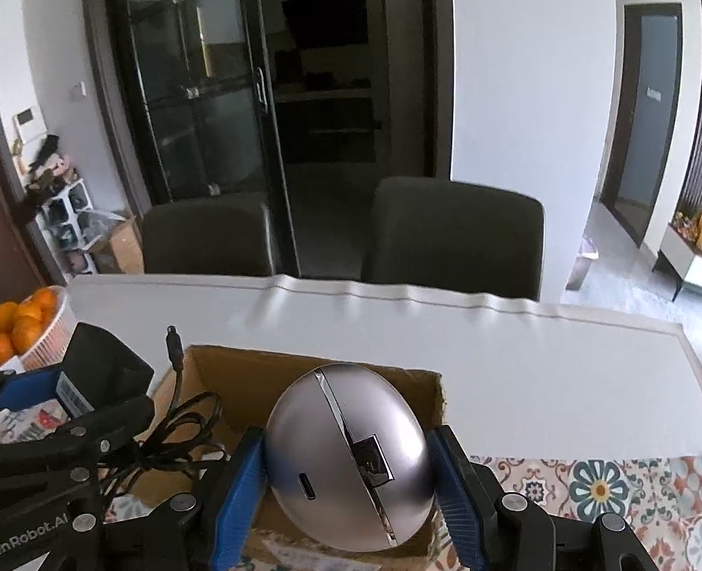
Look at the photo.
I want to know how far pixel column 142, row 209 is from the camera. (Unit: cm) 167.1 cm.
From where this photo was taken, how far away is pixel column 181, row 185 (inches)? 65.9 in.
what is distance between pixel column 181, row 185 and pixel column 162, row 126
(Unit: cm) 34.6 cm.
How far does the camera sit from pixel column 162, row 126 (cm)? 146.4 cm.
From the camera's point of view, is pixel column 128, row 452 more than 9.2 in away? No.
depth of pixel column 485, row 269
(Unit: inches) 28.0 in.
